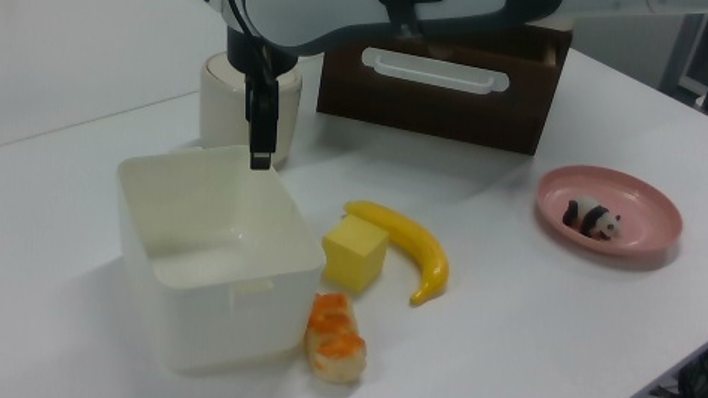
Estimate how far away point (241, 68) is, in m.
0.92
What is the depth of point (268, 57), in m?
0.90
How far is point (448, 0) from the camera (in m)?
0.66
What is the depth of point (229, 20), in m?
0.88
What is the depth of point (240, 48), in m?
0.90
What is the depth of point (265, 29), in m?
0.74
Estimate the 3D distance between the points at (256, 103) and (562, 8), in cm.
34.1
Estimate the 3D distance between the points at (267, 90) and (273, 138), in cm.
4.9
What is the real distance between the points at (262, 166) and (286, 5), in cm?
29.1
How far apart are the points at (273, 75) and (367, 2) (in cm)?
24.0
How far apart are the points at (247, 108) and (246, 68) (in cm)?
5.2
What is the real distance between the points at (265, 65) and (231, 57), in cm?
4.0
